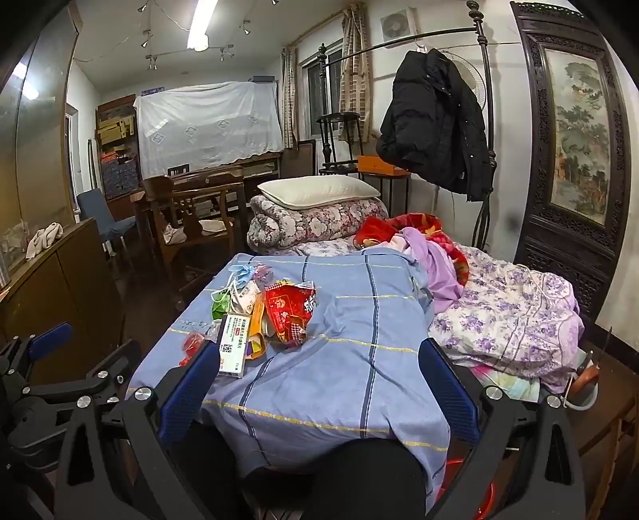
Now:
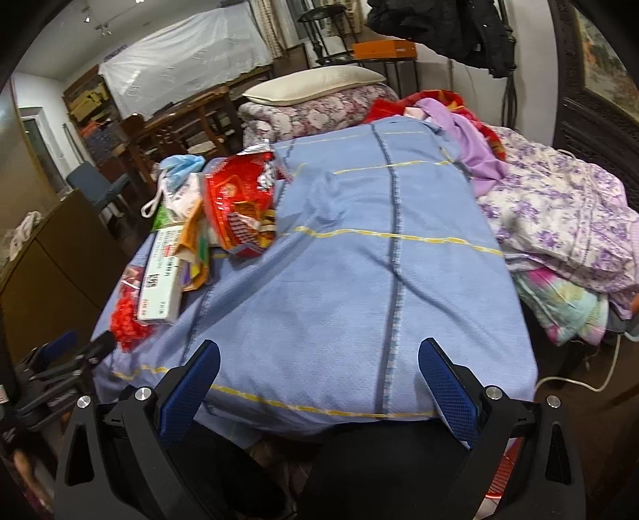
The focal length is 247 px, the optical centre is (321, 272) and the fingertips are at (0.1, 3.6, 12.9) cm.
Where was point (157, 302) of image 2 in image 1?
[233, 363]
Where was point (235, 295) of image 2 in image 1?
[283, 367]
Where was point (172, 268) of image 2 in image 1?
[242, 344]
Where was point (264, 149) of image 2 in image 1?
[310, 287]
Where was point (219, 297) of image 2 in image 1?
[274, 367]
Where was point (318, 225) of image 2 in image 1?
[330, 334]
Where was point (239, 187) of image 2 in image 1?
[287, 303]
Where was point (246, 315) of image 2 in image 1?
[288, 378]
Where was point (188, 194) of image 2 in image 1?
[248, 295]
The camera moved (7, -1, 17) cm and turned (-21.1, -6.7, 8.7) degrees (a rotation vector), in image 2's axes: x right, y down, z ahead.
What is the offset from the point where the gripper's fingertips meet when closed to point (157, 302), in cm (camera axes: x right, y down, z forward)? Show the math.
Same point in image 1: (233, 363)
Lens distortion: too large to triangulate
Depth ≈ 17.9 cm
Right of the camera ≈ -14.2 cm
Down from the camera ≈ 2.6 cm
Offset = (right, down, depth) - fingertips = (-14.2, 2.6, 17.9) - (0.1, 3.6, 12.9) = (-14.3, -1.0, 5.0) cm
Between the fingers? no
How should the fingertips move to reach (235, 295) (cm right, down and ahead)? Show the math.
Same point in image 1: (283, 367)
Lens distortion: small
Without the rotation = (283, 367) rotated by (21.1, 6.7, -8.7) degrees = (321, 274)
Disparity in x = 321 - 235 = 86 px
Pixels from centre = 321 - 321 = 0 px
Depth = (focal length * move right - pixels from centre * move ahead) / disparity = (247 * 7 - 0 * 17) / 86 = (1729 - 0) / 86 = 1729 / 86 = 20.1 cm
Right of the camera ≈ -7.3 cm
Down from the camera ≈ 1.9 cm
Offset = (right, down, depth) - fingertips = (-7.3, 1.9, 20.1) - (0.1, 3.6, 12.9) = (-7.4, -1.7, 7.2) cm
Between the fingers? no
